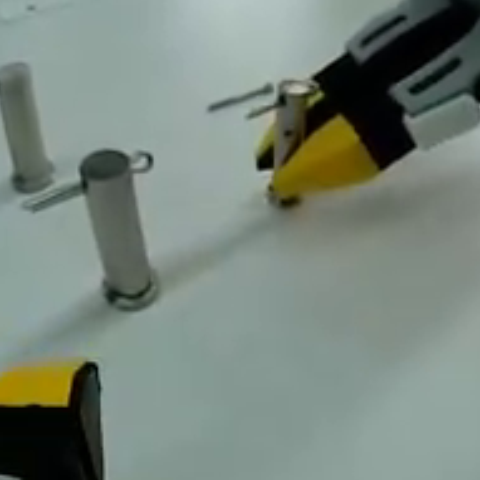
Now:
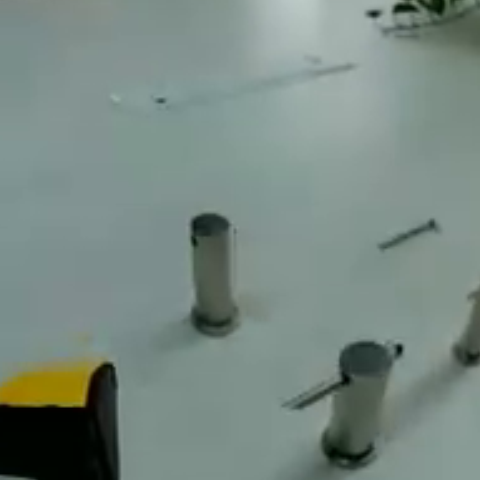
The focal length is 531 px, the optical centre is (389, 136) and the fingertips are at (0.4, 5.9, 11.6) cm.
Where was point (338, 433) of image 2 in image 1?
[107, 268]
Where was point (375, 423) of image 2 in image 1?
[137, 248]
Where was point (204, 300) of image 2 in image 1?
[22, 162]
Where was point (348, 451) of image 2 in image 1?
[123, 289]
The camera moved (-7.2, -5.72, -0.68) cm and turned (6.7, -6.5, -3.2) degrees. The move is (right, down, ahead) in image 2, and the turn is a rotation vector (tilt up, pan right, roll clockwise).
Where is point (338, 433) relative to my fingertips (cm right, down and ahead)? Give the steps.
Match in image 1: (107, 268)
Lens distortion: too large to triangulate
Depth by eye ≈ 19.6 cm
Right of the camera ≈ -2.1 cm
Down from the camera ≈ 12.4 cm
From the fingertips = (right, down, depth) - fingertips = (-2.1, 12.4, 19.6) - (0.4, 5.9, 11.6) = (-2.5, 6.5, 8.0) cm
Between the fingers? no
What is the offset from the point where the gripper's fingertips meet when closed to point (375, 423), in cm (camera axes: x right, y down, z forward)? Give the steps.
Match in image 1: (137, 248)
Lens distortion: too large to triangulate
Depth by eye ≈ 19.7 cm
Right of the camera ≈ -0.6 cm
Down from the camera ≈ 11.9 cm
From the fingertips = (right, down, depth) - fingertips = (-0.6, 11.9, 19.7) - (0.4, 5.9, 11.6) = (-1.0, 6.0, 8.1) cm
Between the fingers? no
